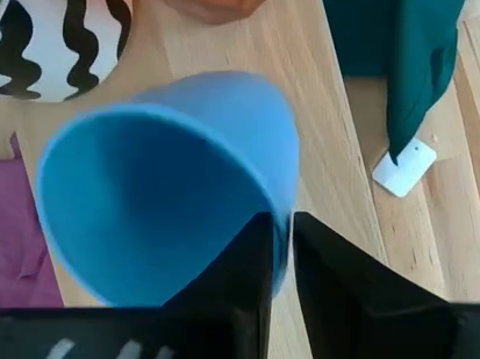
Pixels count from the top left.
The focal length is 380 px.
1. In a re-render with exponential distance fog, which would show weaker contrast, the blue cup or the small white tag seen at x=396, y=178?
the small white tag
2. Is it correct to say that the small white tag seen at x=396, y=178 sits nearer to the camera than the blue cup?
no
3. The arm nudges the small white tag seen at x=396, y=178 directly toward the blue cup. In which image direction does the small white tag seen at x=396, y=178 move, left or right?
left
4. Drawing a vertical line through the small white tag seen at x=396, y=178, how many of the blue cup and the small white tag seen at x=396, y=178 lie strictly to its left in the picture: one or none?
one
